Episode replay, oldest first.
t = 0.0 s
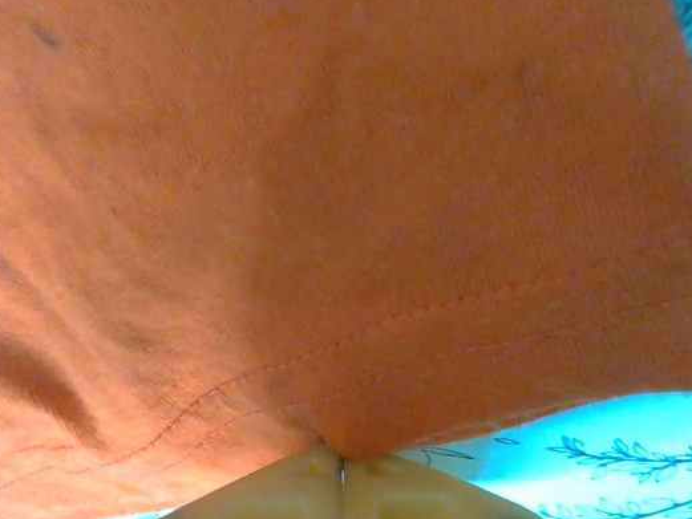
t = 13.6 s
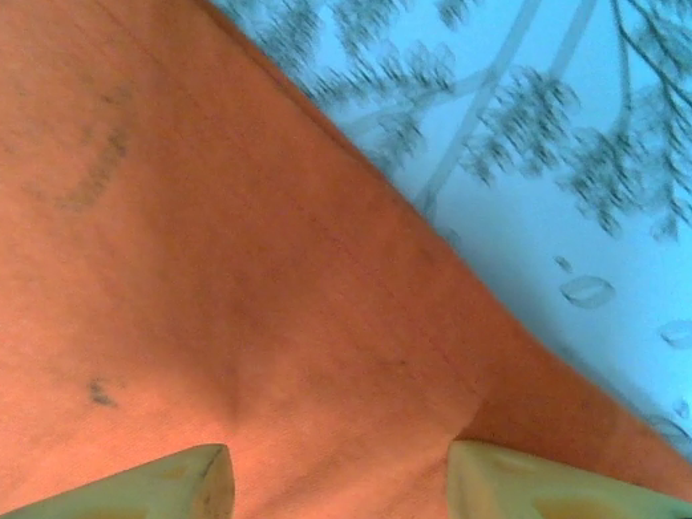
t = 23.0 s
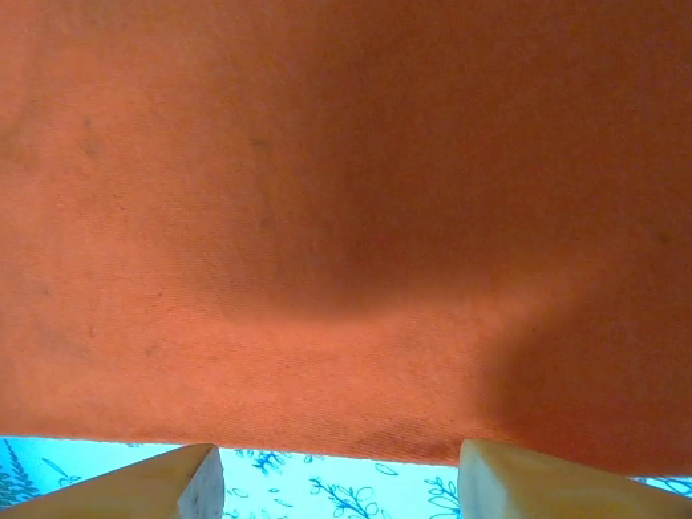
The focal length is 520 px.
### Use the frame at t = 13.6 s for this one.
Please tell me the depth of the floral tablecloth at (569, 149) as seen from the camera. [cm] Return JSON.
{"value_cm": 8.1}

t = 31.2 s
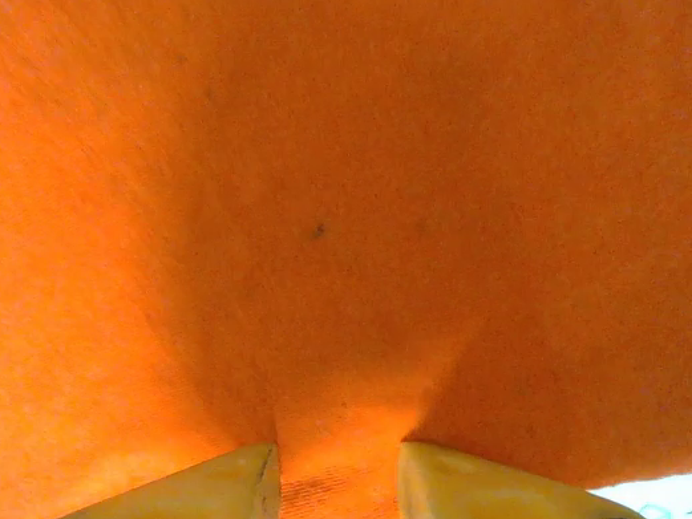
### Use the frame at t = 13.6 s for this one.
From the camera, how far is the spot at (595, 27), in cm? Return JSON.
{"value_cm": 7.7}

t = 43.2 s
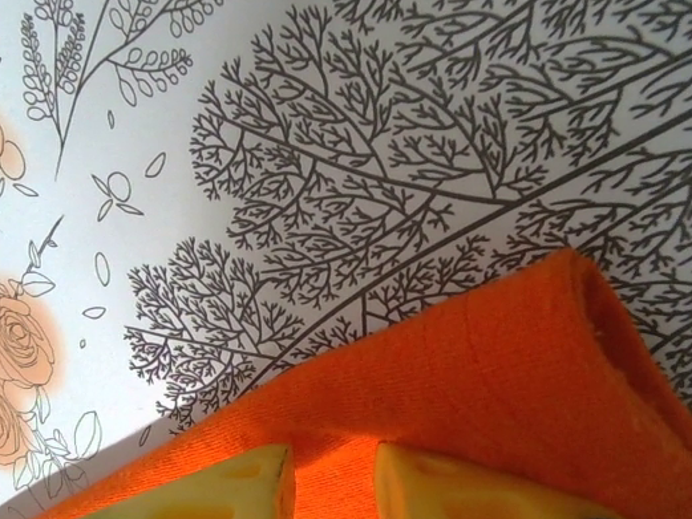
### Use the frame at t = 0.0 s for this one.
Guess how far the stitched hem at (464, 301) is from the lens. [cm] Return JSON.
{"value_cm": 6.7}

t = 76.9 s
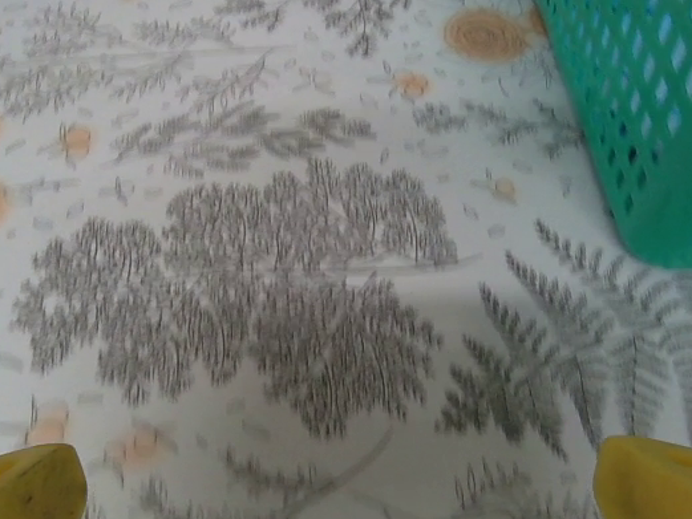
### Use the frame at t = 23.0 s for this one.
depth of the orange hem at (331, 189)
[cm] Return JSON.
{"value_cm": 9.7}

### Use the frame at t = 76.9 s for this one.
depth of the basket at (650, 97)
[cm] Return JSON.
{"value_cm": 15.8}

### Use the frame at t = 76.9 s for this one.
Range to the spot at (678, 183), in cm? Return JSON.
{"value_cm": 14.8}

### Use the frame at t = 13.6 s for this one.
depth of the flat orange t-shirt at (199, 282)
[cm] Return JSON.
{"value_cm": 10.1}

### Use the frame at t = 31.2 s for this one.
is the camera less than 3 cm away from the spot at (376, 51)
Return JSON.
{"value": false}

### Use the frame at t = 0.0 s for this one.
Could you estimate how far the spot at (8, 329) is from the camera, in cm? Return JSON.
{"value_cm": 8.3}

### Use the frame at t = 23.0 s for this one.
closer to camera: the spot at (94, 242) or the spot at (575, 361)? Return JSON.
{"value": "spot at (575, 361)"}

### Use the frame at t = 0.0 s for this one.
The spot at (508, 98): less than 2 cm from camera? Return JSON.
{"value": false}

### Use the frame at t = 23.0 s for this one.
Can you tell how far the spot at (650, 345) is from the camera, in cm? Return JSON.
{"value_cm": 8.6}

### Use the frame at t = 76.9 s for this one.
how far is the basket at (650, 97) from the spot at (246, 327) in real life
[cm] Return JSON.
{"value_cm": 14.5}

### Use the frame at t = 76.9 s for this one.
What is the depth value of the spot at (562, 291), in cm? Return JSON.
{"value_cm": 18.5}

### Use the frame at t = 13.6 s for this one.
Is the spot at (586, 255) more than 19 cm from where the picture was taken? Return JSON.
{"value": false}

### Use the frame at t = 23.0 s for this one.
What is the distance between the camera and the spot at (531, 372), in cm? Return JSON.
{"value_cm": 9.6}

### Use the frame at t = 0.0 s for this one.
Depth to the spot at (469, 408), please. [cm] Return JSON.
{"value_cm": 7.3}

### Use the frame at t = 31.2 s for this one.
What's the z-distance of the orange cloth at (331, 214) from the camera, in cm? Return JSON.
{"value_cm": 7.8}

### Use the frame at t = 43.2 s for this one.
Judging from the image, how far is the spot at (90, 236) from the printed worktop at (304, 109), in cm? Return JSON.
{"value_cm": 5.7}

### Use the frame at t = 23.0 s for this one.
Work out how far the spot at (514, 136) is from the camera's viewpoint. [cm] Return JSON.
{"value_cm": 8.2}

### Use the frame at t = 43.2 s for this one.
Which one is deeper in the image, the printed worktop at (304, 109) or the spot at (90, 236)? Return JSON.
{"value": "spot at (90, 236)"}

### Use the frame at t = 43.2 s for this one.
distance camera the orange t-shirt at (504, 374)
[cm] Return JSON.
{"value_cm": 7.0}

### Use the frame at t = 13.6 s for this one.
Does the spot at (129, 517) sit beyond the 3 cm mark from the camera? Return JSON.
{"value": true}

